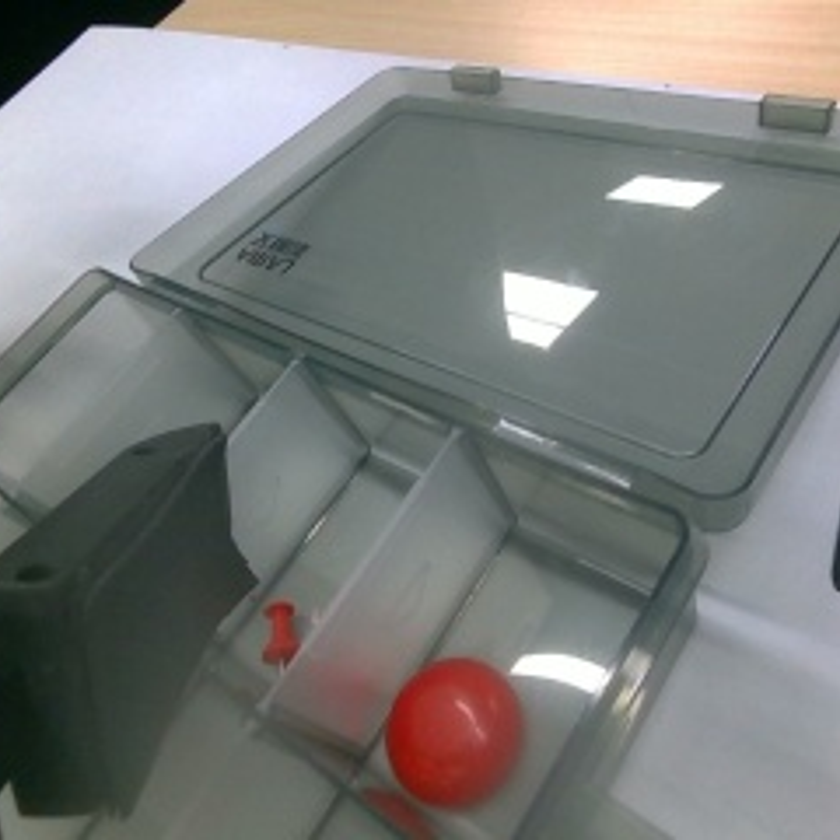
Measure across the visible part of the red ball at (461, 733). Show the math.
True size ≈ 2.6 cm
Opposite edges: (386, 733), (519, 733)
Size in the image = 519 - 386 = 133 px
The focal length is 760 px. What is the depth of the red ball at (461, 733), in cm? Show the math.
Distance from the camera = focal length × true size / size in the image = 760 × 2.6 / 133 = 14.9 cm
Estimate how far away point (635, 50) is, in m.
0.307
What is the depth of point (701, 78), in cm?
28.5
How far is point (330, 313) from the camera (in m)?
0.237
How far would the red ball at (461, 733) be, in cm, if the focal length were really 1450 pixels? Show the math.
Distance from the camera = focal length × true size / size in the image = 1450 × 2.6 / 133 = 28.3 cm
